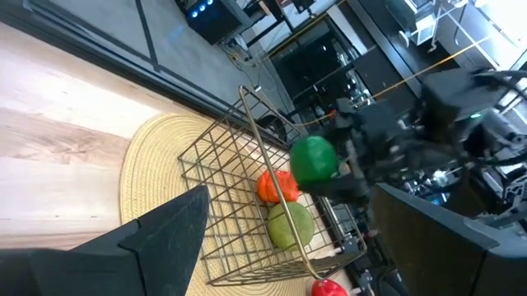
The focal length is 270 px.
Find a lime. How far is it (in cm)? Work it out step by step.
Position in the image: (314, 155)
Opposite edges: (289, 163), (335, 155)
Apparent span = sqrt((335 - 289)**2 + (163 - 155)**2) = 47 px
Real span ~ 5.8 cm
Distance = focal length * real span / apparent span = 270 * 5.8 / 47 = 33.3 cm
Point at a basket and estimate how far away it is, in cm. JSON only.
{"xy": [209, 163], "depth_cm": 38.7}
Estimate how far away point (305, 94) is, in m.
3.87
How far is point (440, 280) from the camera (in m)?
0.07
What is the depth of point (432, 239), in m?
0.07
